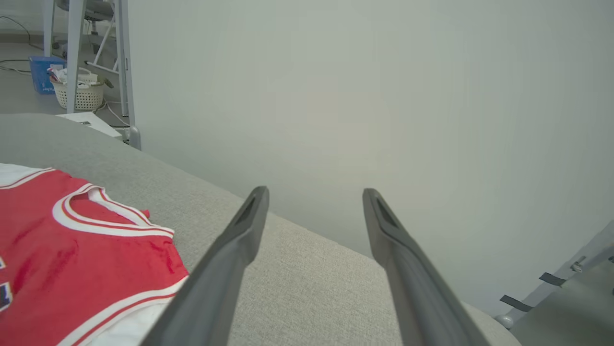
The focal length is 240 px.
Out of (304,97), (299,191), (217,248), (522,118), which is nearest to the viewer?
(217,248)

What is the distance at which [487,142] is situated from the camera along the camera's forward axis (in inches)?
15.93

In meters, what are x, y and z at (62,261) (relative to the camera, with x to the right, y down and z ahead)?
(-0.227, 0.083, 0.208)

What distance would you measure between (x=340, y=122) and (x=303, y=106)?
0.292ft

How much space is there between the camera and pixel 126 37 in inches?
25.58

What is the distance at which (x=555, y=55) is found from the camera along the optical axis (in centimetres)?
33.5

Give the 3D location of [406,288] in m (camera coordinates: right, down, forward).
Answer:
(0.028, 0.032, 0.065)

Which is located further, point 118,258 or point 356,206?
point 356,206

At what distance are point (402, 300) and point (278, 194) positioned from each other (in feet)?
1.869

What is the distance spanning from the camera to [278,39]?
1.591 feet

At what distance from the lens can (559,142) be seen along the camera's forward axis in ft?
1.193

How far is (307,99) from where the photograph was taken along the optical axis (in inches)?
19.94

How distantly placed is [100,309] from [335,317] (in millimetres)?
230

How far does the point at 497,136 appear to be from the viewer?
0.395m

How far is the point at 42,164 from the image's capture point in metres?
0.347

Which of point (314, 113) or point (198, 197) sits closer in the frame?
point (198, 197)

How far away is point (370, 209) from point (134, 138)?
934 mm

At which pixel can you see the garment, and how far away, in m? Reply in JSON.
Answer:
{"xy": [71, 240], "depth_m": 0.230}
